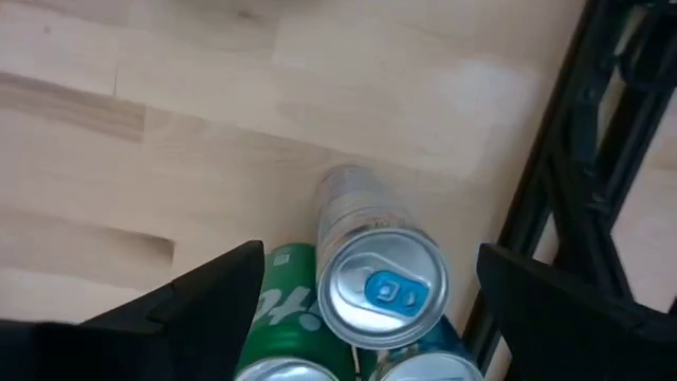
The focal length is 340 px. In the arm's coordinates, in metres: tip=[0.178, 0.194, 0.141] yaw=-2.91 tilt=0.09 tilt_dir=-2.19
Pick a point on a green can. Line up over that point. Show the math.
Green can: pixel (294, 350)
Going straight down, the gripper lands at: (361, 220)
Gap right in the image ≈ -0.028 m
Gap up in the image ≈ -0.063 m
Image right, in the arm's axes = (cos(yaw), sin(yaw)) = (cos(-2.91), sin(-2.91)) = (-0.973, -0.230)
Image up, in the arm's axes = (-sin(yaw), cos(yaw)) = (0.230, -0.973)
Move = gap right * image right + gap up * image up = -0.028 * (-0.973, -0.230) + (-0.063) * (0.230, -0.973) = (0.013, 0.068) m
Target = tip + move = (0.178, 0.194) + (0.013, 0.068) = (0.191, 0.262) m
Distance to move = sqrt(0.013^2 + 0.068^2) = 0.069 m
Lined up already (within 0.02 m)? 0.069 >= 0.02, so no
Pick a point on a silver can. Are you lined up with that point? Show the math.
Silver can: pixel (382, 266)
Going straight down, the gripper lands at: (361, 220)
Gap right in the image ≈ 0.008 m
Gap up in the image ≈ -0.016 m
Image right, in the arm's axes = (cos(yaw), sin(yaw)) = (cos(-2.91), sin(-2.91)) = (-0.973, -0.230)
Image up, in the arm's axes = (-sin(yaw), cos(yaw)) = (0.230, -0.973)
Move = gap right * image right + gap up * image up = 0.008 * (-0.973, -0.230) + (-0.016) * (0.230, -0.973) = (-0.011, 0.014) m
Target = tip + move = (0.178, 0.194) + (-0.011, 0.014) = (0.167, 0.208) m
Distance to move = sqrt((-0.011)^2 + 0.014^2) = 0.018 m
Lined up (within 0.02 m)? 0.018 < 0.02, so yes
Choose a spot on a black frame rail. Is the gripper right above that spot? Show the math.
Black frame rail: pixel (579, 174)
Going straight down, the gripper lands at: (361, 220)
Gap right in the image ≈ 0.163 m
Gap up in the image ≈ -0.007 m (measured in the arm's xy plane; from this camera angle, the point appears above the landing spot)
Image right, in the arm's axes = (cos(yaw), sin(yaw)) = (cos(-2.91), sin(-2.91)) = (-0.973, -0.230)
Image up, in the arm's axes = (-sin(yaw), cos(yaw)) = (0.230, -0.973)
Move = gap right * image right + gap up * image up = 0.163 * (-0.973, -0.230) + (-0.007) * (0.230, -0.973) = (-0.160, -0.031) m
Target = tip + move = (0.178, 0.194) + (-0.160, -0.031) = (0.018, 0.163) m
Distance to move = sqrt((-0.160)^2 + (-0.031)^2) = 0.163 m
Lined up (within 0.02 m)? 0.163 >= 0.02, so no
